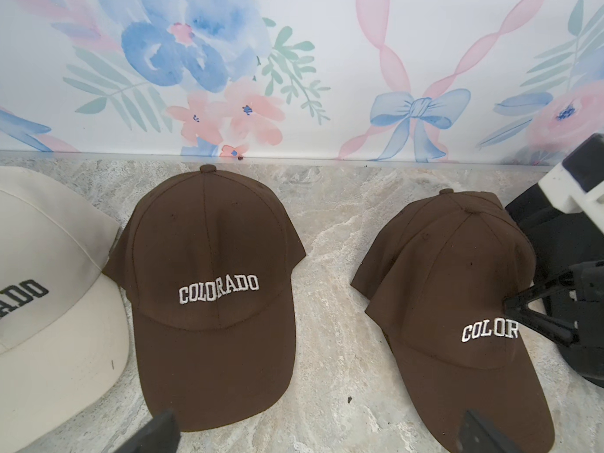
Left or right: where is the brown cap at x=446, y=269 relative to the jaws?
Right
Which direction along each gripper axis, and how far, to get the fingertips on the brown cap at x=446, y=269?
Right: 12.4 cm, then down: 5.4 cm, then forward: 18.7 cm
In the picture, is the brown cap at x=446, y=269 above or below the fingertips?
Above
